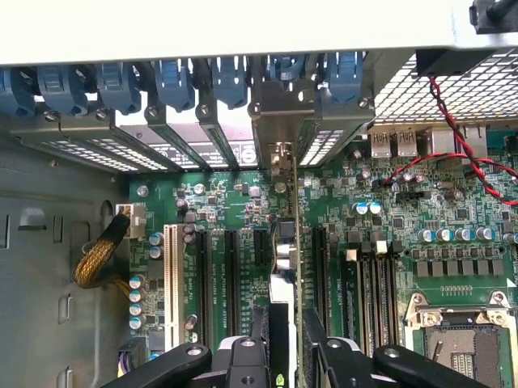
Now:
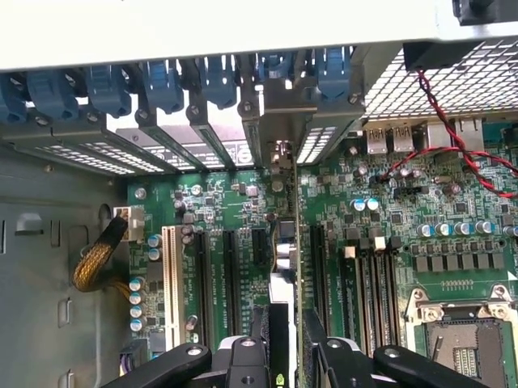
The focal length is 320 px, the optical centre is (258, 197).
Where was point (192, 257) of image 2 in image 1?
[193, 256]
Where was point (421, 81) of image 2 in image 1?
[431, 87]
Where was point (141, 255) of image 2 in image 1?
[141, 253]
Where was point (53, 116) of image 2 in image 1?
[62, 111]
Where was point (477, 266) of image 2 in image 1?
[477, 272]
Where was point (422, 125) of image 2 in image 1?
[426, 131]
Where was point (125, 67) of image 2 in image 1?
[136, 64]
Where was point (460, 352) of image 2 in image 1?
[457, 358]
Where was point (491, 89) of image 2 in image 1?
[498, 97]
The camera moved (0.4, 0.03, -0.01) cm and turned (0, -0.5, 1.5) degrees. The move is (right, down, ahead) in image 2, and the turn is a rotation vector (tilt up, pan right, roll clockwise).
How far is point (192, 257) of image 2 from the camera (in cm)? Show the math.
Match in image 1: (193, 256)
Lens distortion: small
Without the rotation = (193, 256) rotated by (0, 0.5, -1.5) degrees = (197, 258)
Parallax in x = 197 - 192 = 5 px, too small to triangulate
Depth ≈ 22.7 cm
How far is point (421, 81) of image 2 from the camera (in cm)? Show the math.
Match in image 1: (431, 87)
Lens distortion: small
Without the rotation = (431, 87) rotated by (0, 0.5, -1.5) degrees = (432, 82)
Parallax in x = 432 - 421 = 11 px
Pixels from centre = 432 - 258 = 174 px
Depth = (focal length · move right - pixels from centre · move ahead) / parallax = (320 · 0.4 - 174 · (-0.01)) / 11 = (128 - (-1.74)) / 11 = 129.74 / 11 = 11.8 cm
